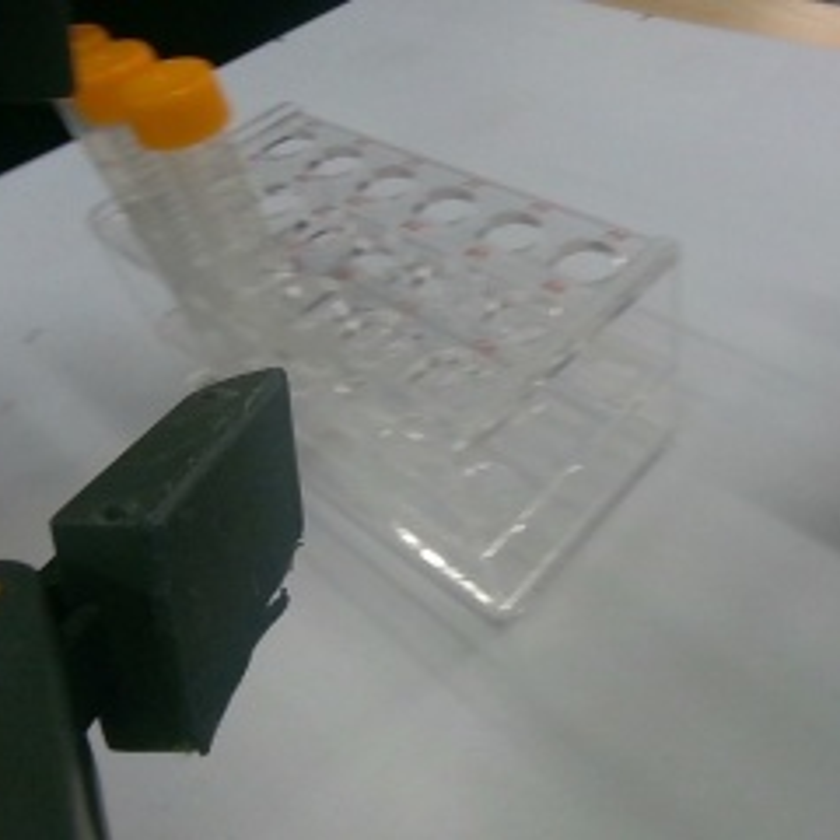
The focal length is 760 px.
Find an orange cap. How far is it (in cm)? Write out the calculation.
Location: (173, 96)
Edge pixels: (130, 121), (218, 86)
Size in pixels = √((218 − 130)² + (121 − 86)²) = 95 px
Physical size ≈ 1.9 cm
Distance = focal length × physical size ÷ size in pixels = 760 × 1.9 ÷ 95 = 15.2 cm
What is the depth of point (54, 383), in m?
0.289
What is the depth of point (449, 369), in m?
0.165
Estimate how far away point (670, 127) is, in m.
0.357
